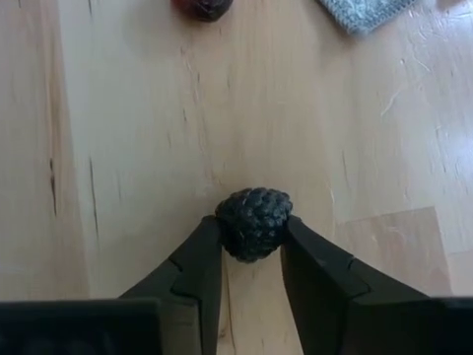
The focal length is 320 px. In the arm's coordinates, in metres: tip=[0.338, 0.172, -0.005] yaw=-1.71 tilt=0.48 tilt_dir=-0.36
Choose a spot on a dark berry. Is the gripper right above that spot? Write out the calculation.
Dark berry: pixel (252, 213)
Going straight down, the gripper lands at: (258, 231)
Gap right in the image ≈ -0.004 m
Gap up in the image ≈ 0.006 m
Image right, in the arm's axes = (cos(yaw), sin(yaw)) = (cos(-1.71), sin(-1.71)) = (-0.139, -0.990)
Image up, in the arm's axes = (-sin(yaw), cos(yaw)) = (0.990, -0.139)
Move = gap right × image right + gap up × image up = -0.004 × (-0.139, -0.990) + 0.006 × (0.990, -0.139) = (0.006, 0.003) m
Target = tip + move = (0.338, 0.172) + (0.006, 0.003) = (0.344, 0.175) m
Length of the move = √(0.006² + 0.003²) = 0.007 m
Lined up (within 0.02 m)? 0.007 < 0.02, so yes
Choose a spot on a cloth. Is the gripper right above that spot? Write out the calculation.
Cloth: pixel (362, 15)
Going straight down, the gripper lands at: (258, 231)
Gap right in the image ≈ 0.048 m
Gap up in the image ≈ 0.089 m
Image right, in the arm's axes = (cos(yaw), sin(yaw)) = (cos(-1.71), sin(-1.71)) = (-0.139, -0.990)
Image up, in the arm's axes = (-sin(yaw), cos(yaw)) = (0.990, -0.139)
Move = gap right × image right + gap up × image up = 0.048 × (-0.139, -0.990) + 0.089 × (0.990, -0.139) = (0.081, -0.060) m
Target = tip + move = (0.338, 0.172) + (0.081, -0.060) = (0.419, 0.112) m
Length of the move = √(0.081² + (-0.060)²) = 0.101 m
Lined up (within 0.02 m)? 0.101 ≥ 0.02, so no
